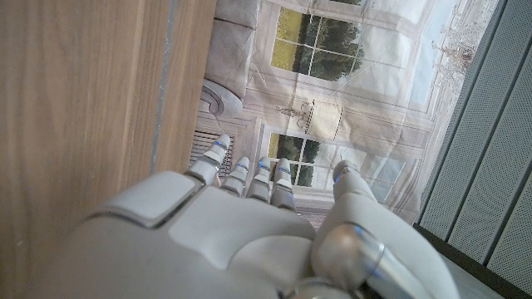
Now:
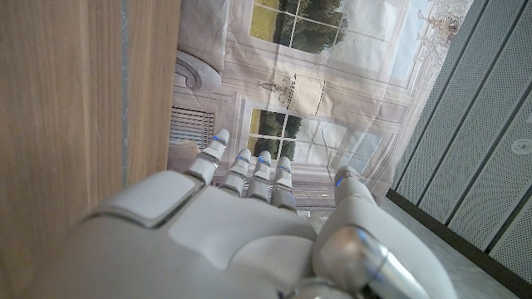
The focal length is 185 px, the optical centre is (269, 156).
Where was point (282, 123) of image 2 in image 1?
[300, 147]
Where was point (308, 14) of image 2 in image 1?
[326, 46]
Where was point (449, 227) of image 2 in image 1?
[488, 267]
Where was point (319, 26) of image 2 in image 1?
[336, 56]
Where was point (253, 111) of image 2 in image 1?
[272, 136]
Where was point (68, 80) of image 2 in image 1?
[117, 91]
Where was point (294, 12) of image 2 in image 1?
[313, 45]
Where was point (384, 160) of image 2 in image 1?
[408, 187]
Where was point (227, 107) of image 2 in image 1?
[246, 131]
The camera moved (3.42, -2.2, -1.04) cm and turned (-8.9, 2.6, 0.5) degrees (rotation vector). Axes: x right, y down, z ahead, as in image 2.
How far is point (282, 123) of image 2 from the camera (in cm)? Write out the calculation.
Match in image 1: (300, 147)
Lens distortion: small
Corrected for the turn = (300, 147) rotated by (8.9, -2.6, -0.5) degrees = (292, 118)
Parallax in x = 292 - 282 = 10 px
Pixels from centre = 292 - 269 = 23 px
Depth = (focal length * move right - pixels from centre * move ahead) / parallax = (185 * 3.42 - 23 * (-1.04)) / 10 = (632.7 - (-23.92)) / 10 = 656.62 / 10 = 65.7 cm
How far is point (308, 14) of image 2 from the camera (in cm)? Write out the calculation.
Match in image 1: (326, 46)
Lens distortion: small, but non-square pixels can throw off triangulation
Depth ≈ 53.2 cm
